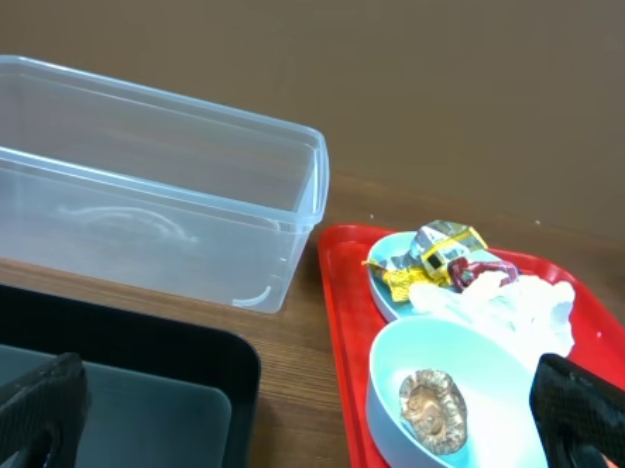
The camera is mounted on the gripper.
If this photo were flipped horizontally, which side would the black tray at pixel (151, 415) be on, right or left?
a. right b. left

a. right

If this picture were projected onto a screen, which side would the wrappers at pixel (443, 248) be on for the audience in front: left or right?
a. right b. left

a. right

